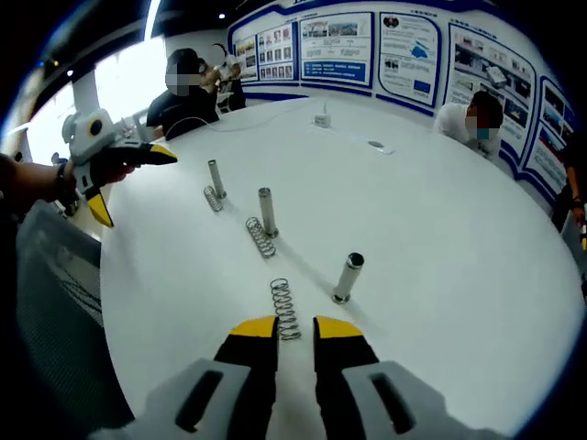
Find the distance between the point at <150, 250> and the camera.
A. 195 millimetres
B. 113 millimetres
A. 195 millimetres
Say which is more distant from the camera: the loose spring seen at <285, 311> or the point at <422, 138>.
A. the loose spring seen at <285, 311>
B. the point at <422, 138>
B. the point at <422, 138>
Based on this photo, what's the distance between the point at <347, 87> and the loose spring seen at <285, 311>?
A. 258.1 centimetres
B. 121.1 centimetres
A. 258.1 centimetres
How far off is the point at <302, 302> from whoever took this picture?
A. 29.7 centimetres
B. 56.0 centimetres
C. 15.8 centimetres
C. 15.8 centimetres
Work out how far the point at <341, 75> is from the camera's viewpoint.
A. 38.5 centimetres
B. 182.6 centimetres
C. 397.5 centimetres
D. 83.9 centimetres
B. 182.6 centimetres
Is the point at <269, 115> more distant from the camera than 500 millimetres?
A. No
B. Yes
B. Yes
